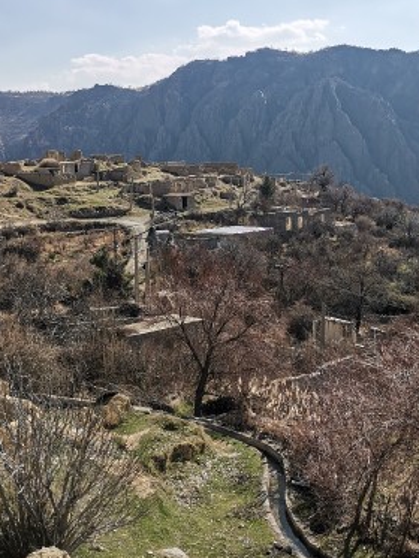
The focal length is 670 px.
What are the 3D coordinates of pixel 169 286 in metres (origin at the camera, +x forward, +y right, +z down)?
(32.55, -1.86, 0.32)

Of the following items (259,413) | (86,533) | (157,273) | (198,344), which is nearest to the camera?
(86,533)

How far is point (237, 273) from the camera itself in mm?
32503

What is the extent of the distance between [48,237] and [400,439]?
38915 millimetres

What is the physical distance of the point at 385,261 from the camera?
55.9 metres

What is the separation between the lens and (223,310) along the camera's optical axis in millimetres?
25427

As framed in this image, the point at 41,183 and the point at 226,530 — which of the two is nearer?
the point at 226,530

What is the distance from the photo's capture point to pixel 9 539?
9541 millimetres

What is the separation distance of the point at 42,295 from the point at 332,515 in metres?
20.5

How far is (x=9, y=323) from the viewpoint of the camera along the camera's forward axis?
25905 mm

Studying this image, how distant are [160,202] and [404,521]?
5882cm

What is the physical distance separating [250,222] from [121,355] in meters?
42.8

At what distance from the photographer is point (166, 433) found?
63.6 feet

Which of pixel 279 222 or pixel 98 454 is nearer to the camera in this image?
pixel 98 454

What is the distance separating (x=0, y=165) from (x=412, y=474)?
66.4 meters

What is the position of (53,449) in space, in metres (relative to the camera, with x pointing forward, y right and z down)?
(9.77, -2.15, 2.34)

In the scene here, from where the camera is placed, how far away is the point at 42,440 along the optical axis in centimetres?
937

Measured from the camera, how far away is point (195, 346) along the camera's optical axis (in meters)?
27.3

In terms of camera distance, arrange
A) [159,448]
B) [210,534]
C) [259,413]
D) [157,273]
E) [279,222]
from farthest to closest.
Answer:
[279,222], [157,273], [259,413], [159,448], [210,534]

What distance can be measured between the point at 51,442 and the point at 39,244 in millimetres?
37584

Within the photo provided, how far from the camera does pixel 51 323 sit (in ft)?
94.0

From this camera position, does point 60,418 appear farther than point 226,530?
No

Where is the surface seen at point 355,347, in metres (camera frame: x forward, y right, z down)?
(30.23, 6.55, 3.06)
